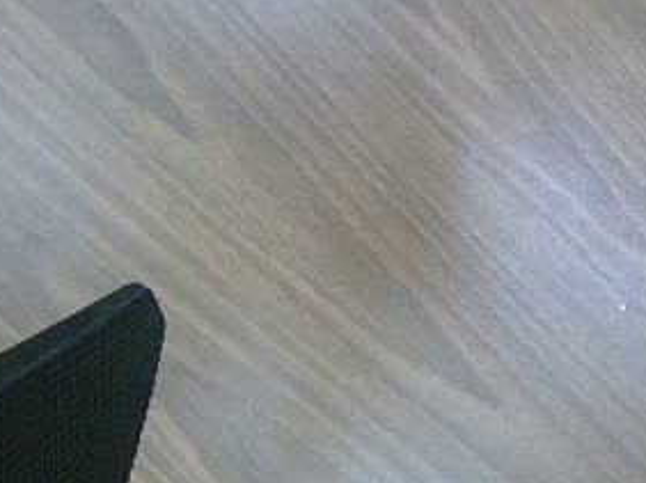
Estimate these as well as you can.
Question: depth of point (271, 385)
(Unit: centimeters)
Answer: About 30.8 centimeters from the camera.

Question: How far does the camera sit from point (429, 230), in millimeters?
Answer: I'd say 297 millimeters.

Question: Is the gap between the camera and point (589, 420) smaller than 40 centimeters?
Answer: yes

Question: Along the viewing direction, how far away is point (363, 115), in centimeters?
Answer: It's roughly 29.1 centimeters from the lens.

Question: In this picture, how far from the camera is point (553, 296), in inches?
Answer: About 11.8 inches from the camera.

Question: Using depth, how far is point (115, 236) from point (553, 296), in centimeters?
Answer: approx 14.4 centimeters

